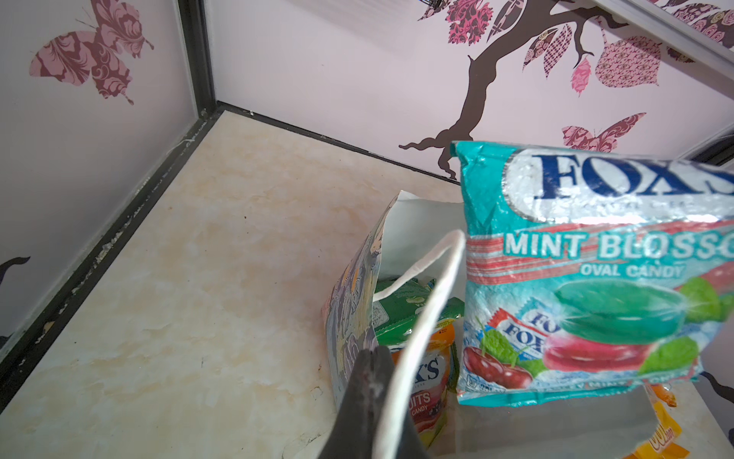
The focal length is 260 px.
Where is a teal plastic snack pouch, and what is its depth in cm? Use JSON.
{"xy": [600, 244], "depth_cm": 10.9}
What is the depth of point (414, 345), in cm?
7.9
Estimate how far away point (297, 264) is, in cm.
41.5
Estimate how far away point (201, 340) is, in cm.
31.7
